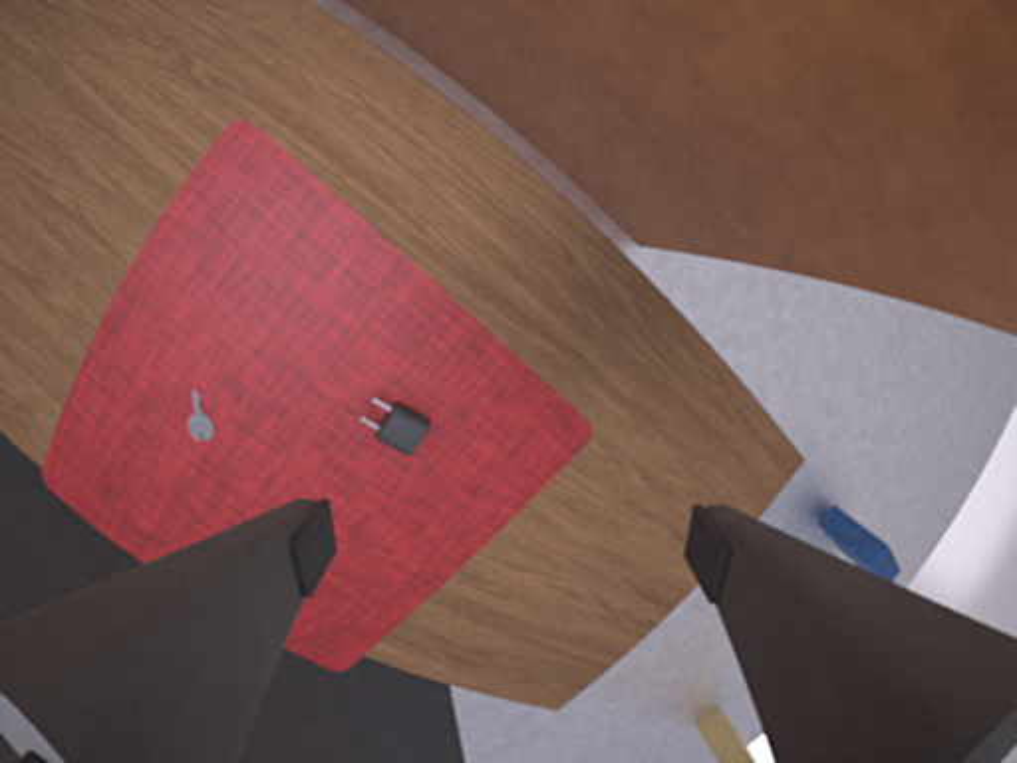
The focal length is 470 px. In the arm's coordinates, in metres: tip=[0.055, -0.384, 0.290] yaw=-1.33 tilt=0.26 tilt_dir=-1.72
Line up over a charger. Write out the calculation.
Charger: at (400, 428)
Where the gripper would land: (425, 305)
Gap right in the image ≈ -0.025 m
Gap up in the image ≈ -0.091 m
Image right, in the arm's axes = (cos(yaw), sin(yaw)) = (cos(-1.33), sin(-1.33)) = (0.238, -0.971)
Image up, in the arm's axes = (-sin(yaw), cos(yaw)) = (0.971, 0.238)
Move = gap right · image right + gap up · image up = -0.025 · (0.238, -0.971) + (-0.091) · (0.971, 0.238) = (-0.094, 0.003) m
New position = tip + move = (0.055, -0.384) + (-0.094, 0.003) = (-0.039, -0.381) m
Distance to move = √((-0.094)² + 0.003²) = 0.094 m
Lined up before the move (within 0.02 m)? 0.094 ≥ 0.02, so no
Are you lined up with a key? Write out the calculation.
Key: at (199, 422)
Where the gripper would land: (425, 305)
Gap right in the image ≈ -0.201 m
Gap up in the image ≈ -0.084 m
Image right, in the arm's axes = (cos(yaw), sin(yaw)) = (cos(-1.33), sin(-1.33)) = (0.238, -0.971)
Image up, in the arm's axes = (-sin(yaw), cos(yaw)) = (0.971, 0.238)
Move = gap right · image right + gap up · image up = -0.201 · (0.238, -0.971) + (-0.084) · (0.971, 0.238) = (-0.129, 0.175) m
New position = tip + move = (0.055, -0.384) + (-0.129, 0.175) = (-0.074, -0.209) m
Distance to move = √((-0.129)² + 0.175²) = 0.217 m
Lined up (within 0.02 m)? 0.217 ≥ 0.02, so no
